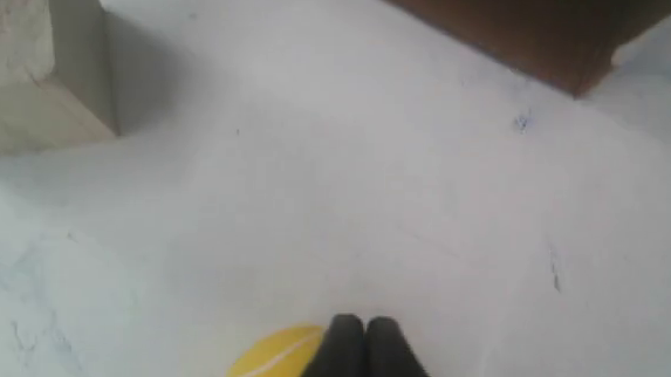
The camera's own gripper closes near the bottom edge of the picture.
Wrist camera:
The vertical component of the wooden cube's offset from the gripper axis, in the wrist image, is 3.8 centimeters up.
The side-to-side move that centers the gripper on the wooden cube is 9.7 centimeters left.
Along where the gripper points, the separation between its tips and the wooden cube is 8.5 centimeters.
